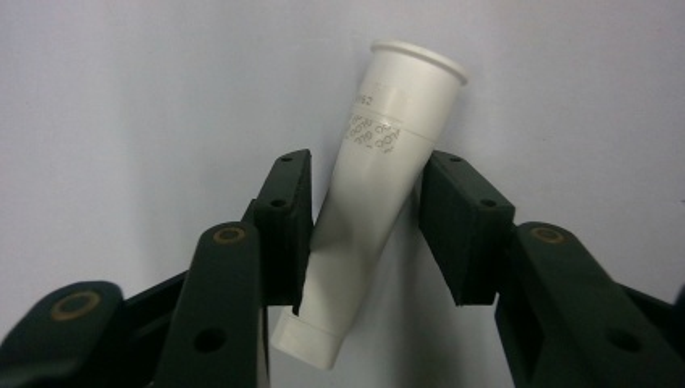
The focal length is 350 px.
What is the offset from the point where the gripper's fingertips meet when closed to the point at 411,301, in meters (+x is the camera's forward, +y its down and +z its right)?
(0.003, 0.033, 0.013)

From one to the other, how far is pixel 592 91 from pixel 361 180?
0.235 ft

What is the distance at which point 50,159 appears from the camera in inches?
4.97

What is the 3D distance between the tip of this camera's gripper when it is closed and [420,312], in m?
0.040

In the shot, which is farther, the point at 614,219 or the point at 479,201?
the point at 614,219

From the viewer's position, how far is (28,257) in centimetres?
13.4

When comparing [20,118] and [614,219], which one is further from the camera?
[20,118]

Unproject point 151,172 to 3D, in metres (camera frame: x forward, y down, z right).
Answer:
(0.122, -0.008, -0.067)

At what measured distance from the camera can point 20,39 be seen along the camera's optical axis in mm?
121

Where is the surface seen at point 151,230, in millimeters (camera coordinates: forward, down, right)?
(125, 13, -69)

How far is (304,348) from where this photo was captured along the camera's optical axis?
3.72 inches

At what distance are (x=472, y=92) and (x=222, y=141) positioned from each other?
0.080 meters

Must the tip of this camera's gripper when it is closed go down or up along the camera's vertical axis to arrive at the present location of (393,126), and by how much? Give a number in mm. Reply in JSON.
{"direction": "up", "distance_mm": 18}

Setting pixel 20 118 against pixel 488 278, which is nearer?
pixel 488 278

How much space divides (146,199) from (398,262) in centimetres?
9.0

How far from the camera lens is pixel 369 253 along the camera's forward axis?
3.51 inches

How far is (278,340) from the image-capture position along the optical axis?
9.6 cm

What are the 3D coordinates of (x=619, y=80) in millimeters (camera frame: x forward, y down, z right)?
(97, -32, 77)

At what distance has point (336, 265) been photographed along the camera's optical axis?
8.9cm

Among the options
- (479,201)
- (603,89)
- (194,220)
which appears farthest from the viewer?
(194,220)

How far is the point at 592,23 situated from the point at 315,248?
0.319 ft

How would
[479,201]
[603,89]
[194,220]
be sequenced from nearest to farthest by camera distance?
[479,201] < [603,89] < [194,220]

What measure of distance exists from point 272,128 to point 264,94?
0.036 ft

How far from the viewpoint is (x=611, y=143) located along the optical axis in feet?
0.326

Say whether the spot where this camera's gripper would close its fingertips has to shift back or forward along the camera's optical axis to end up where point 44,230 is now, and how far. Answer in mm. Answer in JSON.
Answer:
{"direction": "forward", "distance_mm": 19}

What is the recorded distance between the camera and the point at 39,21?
0.119 metres

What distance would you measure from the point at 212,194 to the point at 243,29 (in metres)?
0.054
